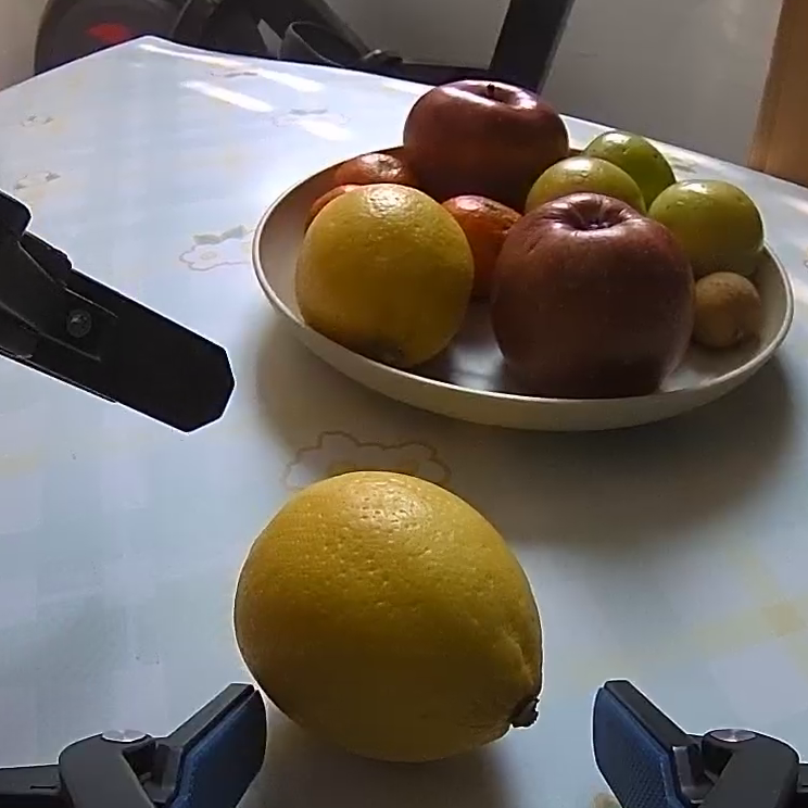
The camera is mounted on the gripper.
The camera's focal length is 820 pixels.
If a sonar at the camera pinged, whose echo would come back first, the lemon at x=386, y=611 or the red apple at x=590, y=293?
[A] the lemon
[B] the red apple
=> [A]
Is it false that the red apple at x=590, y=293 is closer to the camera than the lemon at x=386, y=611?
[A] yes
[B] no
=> [A]
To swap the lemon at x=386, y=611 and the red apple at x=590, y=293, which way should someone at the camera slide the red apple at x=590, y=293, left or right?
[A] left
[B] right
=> [A]
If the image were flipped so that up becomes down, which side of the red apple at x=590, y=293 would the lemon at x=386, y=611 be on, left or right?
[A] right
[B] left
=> [B]
